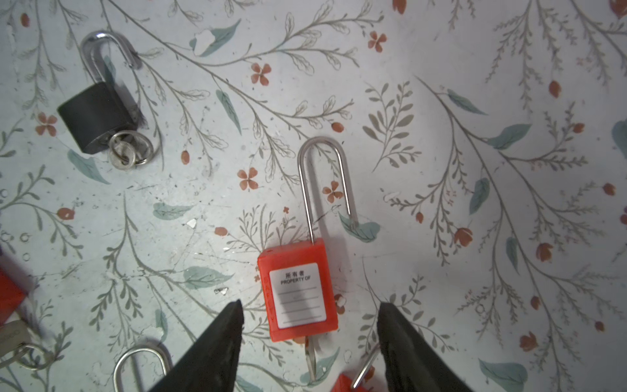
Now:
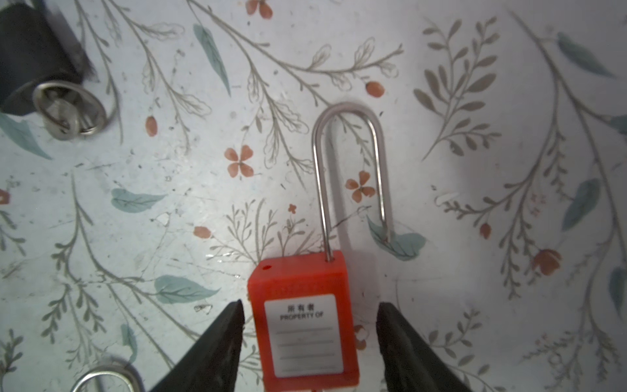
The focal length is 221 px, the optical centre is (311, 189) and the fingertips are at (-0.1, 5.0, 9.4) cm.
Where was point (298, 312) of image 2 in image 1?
[292, 277]
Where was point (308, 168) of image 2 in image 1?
[296, 180]
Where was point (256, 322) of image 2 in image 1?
[264, 289]
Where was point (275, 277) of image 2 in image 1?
[276, 253]
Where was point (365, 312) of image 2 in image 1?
[342, 283]
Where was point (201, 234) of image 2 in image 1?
[220, 232]
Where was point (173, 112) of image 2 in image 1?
[201, 147]
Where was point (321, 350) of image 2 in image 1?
[310, 304]
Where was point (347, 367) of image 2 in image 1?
[328, 315]
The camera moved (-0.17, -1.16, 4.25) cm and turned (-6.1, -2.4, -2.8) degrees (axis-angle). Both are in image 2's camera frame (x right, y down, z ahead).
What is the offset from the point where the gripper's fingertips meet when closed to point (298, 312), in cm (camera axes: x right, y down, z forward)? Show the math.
In image 1: (292, 277)
Lens distortion: small
With the camera's turn undone = (292, 277) rotated by (6.1, 2.4, 2.8) degrees = (298, 250)
Shift in y = 250 − 312 = -62 px
Pixels from centre = 250 − 189 = 61 px
Depth = (focal length × move down − pixels from centre × move ahead) ÷ shift = (221 × (-1.16) − 61 × 4.25) ÷ (-62) = (-256.36 − 259.25) ÷ (-62) = -515.61 ÷ (-62) = 8.3 cm
Right of the camera ≈ -0.5 cm
Down from the camera ≈ 4.3 cm
From the fingertips = (right, down, depth) − fingertips = (-0.5, 4.3, 8.3) − (-0.1, 5.0, 9.4) = (-0.4, -0.7, -1.1) cm
Is that point where the fingertips would close? maybe
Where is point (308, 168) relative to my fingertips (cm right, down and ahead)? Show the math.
In image 1: (296, 180)
Lens distortion: small
With the camera's turn undone = (296, 180) rotated by (6.1, 2.4, 2.8) degrees = (306, 156)
Shift in y = 156 − 168 = -12 px
Pixels from centre = 156 − 189 = -33 px
Depth = (focal length × move down − pixels from centre × move ahead) ÷ shift = (221 × (-1.16) − (-33) × 4.25) ÷ (-12) = (-256.36 − (-140.25)) ÷ (-12) = -116.11 ÷ (-12) = 9.7 cm
Right of the camera = (x − centre x) × depth ÷ focal length = (308 − 311) × 9.7 ÷ 221 = -0.1 cm
Down from the camera = (y − centre y) × depth ÷ focal length = (168 − 189) × 9.7 ÷ 221 = -0.9 cm
From the fingertips = (right, down, depth) − fingertips = (-0.1, -0.9, 9.7) − (-0.1, 5.0, 9.4) = (0.0, -5.9, 0.3) cm
Is that point where the fingertips would close? no
